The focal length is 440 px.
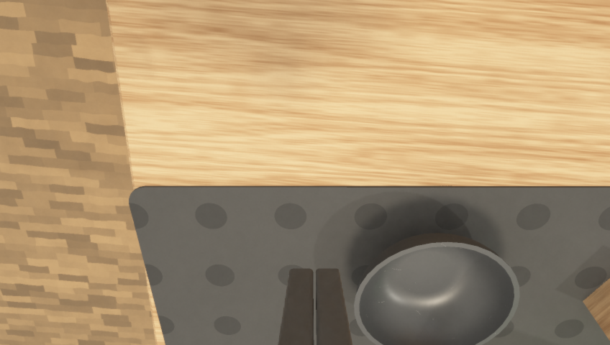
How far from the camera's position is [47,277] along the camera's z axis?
46.02 inches

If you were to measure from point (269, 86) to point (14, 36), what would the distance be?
856 mm

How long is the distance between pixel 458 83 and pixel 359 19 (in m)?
0.060

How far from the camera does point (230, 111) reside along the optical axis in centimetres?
23.3

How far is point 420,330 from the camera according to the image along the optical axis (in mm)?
288

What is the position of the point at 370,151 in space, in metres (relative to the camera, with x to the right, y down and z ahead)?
(0.036, -0.012, 0.243)

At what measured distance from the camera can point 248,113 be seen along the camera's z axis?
0.766ft

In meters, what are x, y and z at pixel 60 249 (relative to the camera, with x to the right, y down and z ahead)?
(-0.620, 0.196, 1.120)

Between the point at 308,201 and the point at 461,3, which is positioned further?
the point at 308,201

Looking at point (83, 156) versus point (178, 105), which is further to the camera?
point (83, 156)

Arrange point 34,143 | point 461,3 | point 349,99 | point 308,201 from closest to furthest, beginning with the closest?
point 461,3
point 349,99
point 308,201
point 34,143

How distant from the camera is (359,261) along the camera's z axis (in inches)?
11.08

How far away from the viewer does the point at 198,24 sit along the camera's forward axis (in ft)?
0.692

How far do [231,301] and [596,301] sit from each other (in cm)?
23.8

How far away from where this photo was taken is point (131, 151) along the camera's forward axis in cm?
24.7

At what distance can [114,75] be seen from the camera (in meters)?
0.886

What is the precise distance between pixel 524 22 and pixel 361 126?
9.1 centimetres

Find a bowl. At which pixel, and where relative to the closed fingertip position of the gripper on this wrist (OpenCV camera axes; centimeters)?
[436, 292], offset (8.2, 3.9, 13.9)
